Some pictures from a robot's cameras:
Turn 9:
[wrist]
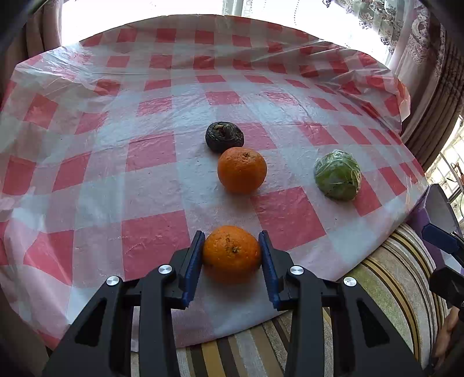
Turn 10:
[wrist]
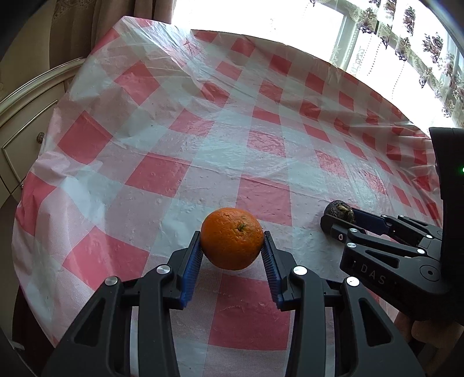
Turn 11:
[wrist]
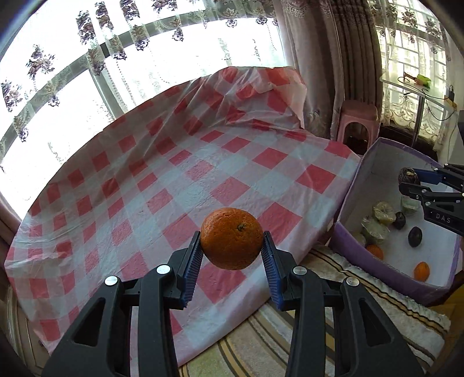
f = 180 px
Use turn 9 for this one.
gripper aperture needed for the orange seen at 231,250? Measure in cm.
It measures about 3.4 cm.
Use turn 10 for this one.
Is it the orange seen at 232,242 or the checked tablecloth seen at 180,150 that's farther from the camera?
That would be the checked tablecloth.
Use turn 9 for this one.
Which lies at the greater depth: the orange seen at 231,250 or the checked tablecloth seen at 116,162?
Farther: the checked tablecloth
